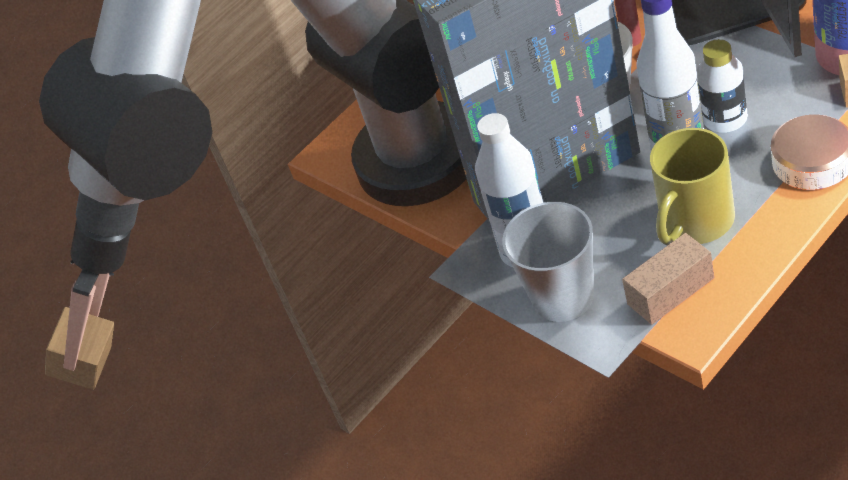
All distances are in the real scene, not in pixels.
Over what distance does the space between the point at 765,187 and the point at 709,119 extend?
110mm

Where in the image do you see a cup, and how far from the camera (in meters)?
(549,247), 1.596 meters

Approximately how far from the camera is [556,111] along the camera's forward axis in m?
1.61

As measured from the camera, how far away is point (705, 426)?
2.25m

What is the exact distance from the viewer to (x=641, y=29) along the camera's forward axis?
6.073 ft

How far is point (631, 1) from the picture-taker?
5.864 ft

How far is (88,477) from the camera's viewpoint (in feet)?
8.02

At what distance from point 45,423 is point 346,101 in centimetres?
85.0

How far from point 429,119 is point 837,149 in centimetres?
43.7

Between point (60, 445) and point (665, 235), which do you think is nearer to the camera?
point (665, 235)

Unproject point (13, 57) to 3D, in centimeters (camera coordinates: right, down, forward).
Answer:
(-86.0, -38.3, 323.4)

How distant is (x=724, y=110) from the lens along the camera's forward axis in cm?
168.2

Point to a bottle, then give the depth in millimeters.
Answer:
[666, 74], 1579 millimeters

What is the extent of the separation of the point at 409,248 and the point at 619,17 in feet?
2.06

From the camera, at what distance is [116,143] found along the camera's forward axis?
4.363 feet

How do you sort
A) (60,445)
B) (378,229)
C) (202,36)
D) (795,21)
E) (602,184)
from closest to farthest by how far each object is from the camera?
(795,21)
(602,184)
(202,36)
(378,229)
(60,445)

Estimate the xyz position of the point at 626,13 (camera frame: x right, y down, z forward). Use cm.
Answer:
(23.6, -26.4, 179.7)

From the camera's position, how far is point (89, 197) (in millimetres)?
1430

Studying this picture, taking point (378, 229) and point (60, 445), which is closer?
point (378, 229)
